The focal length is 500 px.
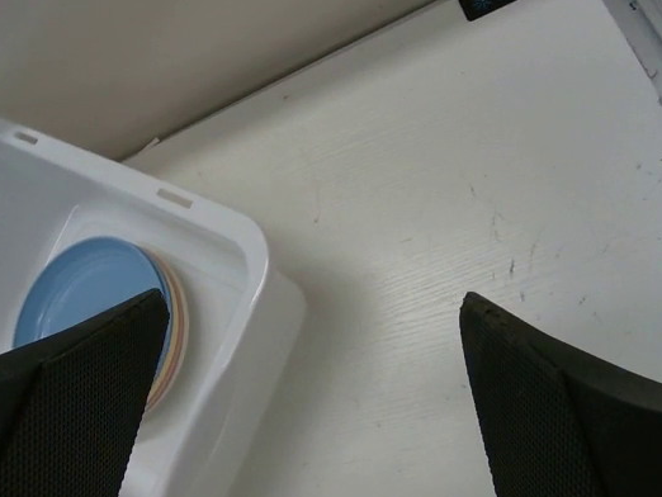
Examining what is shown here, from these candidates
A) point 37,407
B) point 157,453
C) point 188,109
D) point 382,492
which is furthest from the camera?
point 188,109

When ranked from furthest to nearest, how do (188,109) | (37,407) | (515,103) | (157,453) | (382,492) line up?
(188,109) → (157,453) → (515,103) → (382,492) → (37,407)

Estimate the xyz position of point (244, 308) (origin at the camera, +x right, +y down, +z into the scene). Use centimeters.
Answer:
(-6.0, 4.2, 34.4)

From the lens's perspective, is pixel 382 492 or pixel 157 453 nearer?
pixel 382 492

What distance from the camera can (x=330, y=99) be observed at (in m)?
0.536

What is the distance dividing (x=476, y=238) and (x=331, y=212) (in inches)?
5.68

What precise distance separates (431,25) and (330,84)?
0.121 metres

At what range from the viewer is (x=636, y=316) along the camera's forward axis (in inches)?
14.98

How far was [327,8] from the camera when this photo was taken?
1.657 ft

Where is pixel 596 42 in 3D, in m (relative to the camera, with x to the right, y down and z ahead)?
(0.242, -0.188, 0.446)

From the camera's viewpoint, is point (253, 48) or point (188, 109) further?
point (188, 109)

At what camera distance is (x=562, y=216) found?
419mm

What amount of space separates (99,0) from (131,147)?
0.222 m

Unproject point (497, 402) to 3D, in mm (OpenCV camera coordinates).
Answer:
(39, 36, 115)

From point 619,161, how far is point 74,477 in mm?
447

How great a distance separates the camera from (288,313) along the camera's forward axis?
446 mm

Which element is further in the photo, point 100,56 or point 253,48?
point 253,48

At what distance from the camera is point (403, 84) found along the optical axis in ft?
1.666

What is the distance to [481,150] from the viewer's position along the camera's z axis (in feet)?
1.509

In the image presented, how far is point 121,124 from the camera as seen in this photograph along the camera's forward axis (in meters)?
0.590

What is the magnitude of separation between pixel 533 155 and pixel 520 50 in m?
0.111

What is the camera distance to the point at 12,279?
0.576 metres

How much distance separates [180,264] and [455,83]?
1.133 ft
